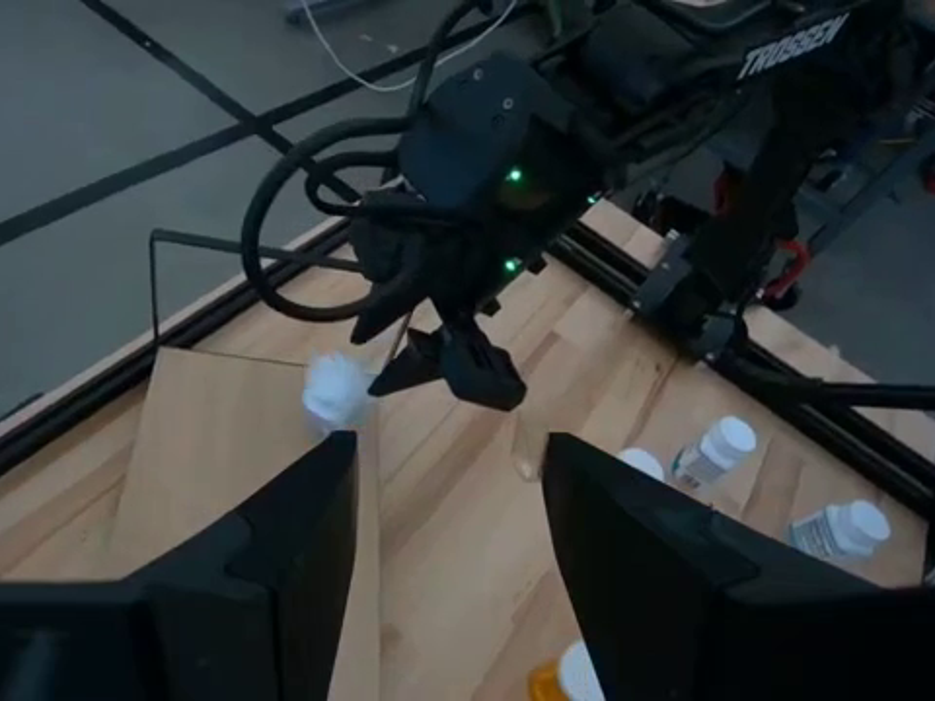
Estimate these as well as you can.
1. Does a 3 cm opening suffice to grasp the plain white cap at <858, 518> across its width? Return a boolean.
False
